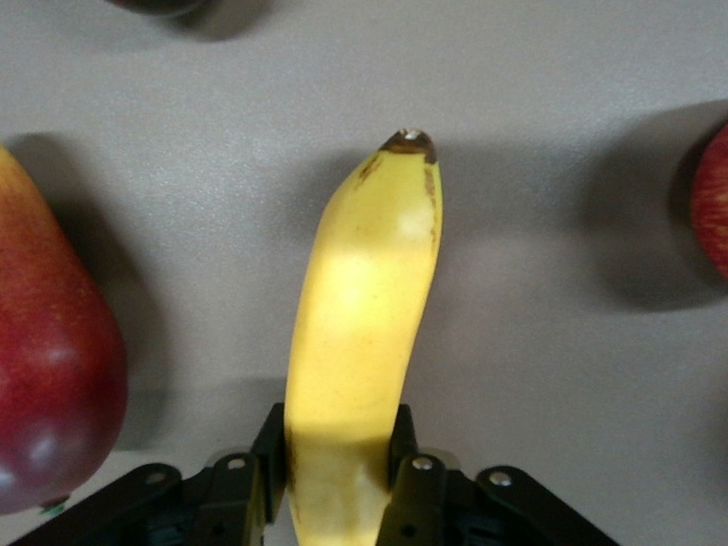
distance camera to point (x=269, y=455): 12.6 centimeters
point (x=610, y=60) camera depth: 14.2 centimeters
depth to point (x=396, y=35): 14.2 centimeters
